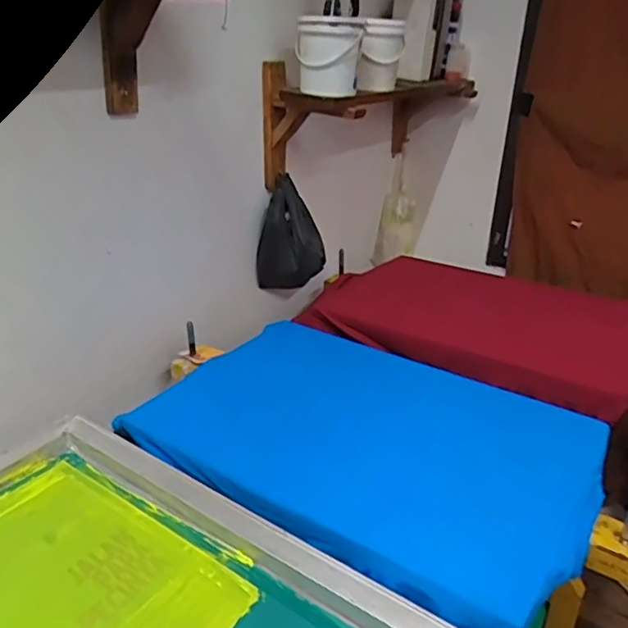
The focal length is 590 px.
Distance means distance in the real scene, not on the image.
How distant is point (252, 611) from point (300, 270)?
787mm

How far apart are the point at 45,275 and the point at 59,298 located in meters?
0.050

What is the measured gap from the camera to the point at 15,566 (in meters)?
0.645

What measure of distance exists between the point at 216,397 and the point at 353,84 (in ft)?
2.034

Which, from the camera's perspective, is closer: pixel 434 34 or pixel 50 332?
pixel 50 332

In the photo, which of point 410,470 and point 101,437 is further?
point 410,470

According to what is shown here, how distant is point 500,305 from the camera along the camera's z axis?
1.370 metres

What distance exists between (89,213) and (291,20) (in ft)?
1.707

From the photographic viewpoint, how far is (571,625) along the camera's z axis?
56.50 inches

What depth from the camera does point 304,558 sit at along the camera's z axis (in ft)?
2.039

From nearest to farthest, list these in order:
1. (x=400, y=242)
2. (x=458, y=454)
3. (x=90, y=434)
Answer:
(x=90, y=434) → (x=458, y=454) → (x=400, y=242)

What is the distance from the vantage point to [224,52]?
41.01 inches

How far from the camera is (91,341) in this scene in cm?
109.7

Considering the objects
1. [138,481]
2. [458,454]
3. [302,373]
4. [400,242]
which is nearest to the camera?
[138,481]

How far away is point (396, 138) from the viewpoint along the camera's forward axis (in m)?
1.612

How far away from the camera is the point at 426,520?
0.914 metres

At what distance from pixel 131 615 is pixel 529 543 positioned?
53.5 centimetres

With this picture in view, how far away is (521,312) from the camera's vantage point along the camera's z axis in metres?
1.353

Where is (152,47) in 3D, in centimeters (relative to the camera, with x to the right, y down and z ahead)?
(-25.1, -41.5, 92.0)

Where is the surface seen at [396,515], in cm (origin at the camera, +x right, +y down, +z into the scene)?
(12.9, 31.5, 92.3)

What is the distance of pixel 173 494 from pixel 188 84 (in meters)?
0.677

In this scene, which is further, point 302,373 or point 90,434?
point 302,373

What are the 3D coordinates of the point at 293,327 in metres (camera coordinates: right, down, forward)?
(-0.041, 0.026, 1.147)
